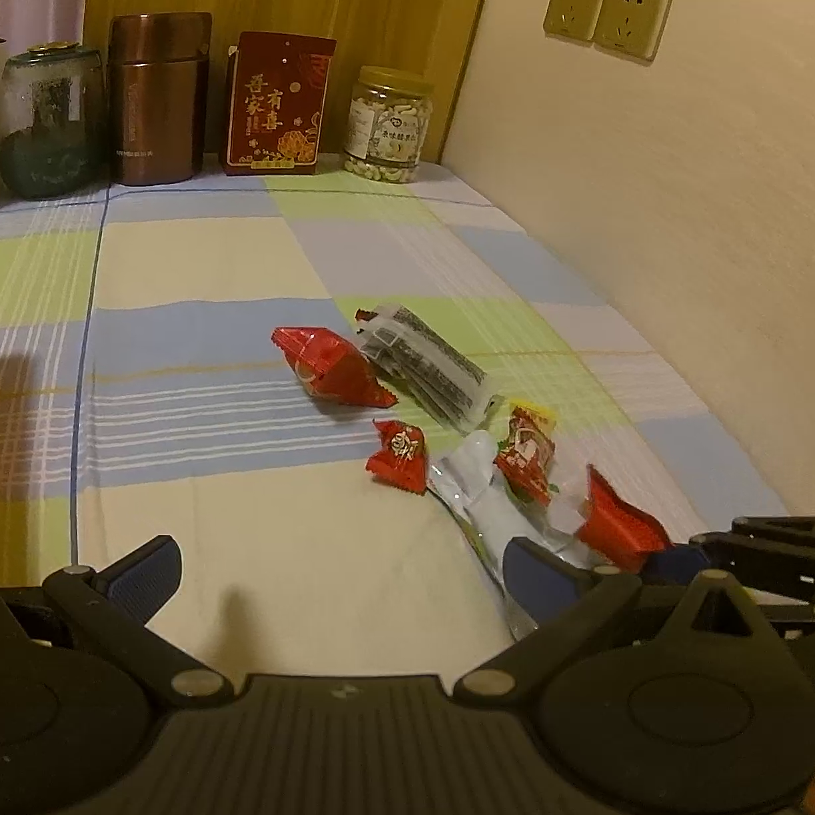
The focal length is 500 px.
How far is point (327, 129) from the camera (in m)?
0.575
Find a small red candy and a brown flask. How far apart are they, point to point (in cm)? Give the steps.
Small red candy: pixel (398, 462), depth ≈ 23.6 cm
Brown flask: pixel (158, 53), depth ≈ 36.8 cm
Difference across the image ≈ 43.6 cm
Depth difference = 36.8 - 23.6 = 13.2 cm
Total distance = √(difference across the image² + depth difference²) = √(43.6² + 13.2²) = 45.6 cm
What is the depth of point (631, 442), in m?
0.296
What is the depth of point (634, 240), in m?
0.401
